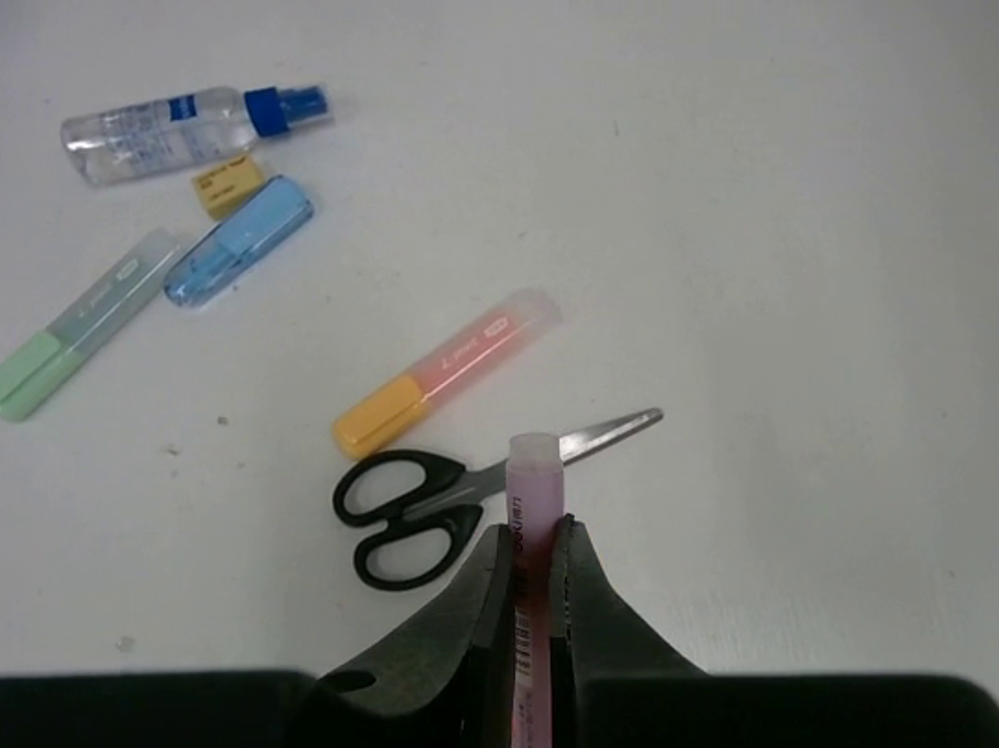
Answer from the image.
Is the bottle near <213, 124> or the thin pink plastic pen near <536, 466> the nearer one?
The thin pink plastic pen, I think.
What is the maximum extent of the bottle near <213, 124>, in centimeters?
around 12.9 centimeters
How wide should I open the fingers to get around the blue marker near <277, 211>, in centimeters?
2.4 centimeters or so.
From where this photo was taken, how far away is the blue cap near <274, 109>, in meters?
Roughly 0.368 meters.
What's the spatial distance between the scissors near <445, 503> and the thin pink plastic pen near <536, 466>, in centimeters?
20.3 centimeters or so.
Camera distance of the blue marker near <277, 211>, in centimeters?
36.3 centimeters from the camera.
